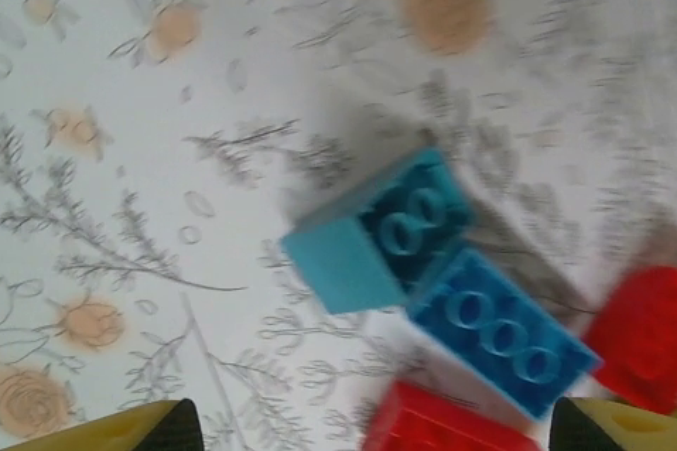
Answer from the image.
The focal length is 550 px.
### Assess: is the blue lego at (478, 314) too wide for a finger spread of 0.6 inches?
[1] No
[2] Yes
2

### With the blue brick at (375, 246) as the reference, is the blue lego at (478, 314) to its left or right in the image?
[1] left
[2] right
2

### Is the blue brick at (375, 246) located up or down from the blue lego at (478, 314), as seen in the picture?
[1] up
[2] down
1

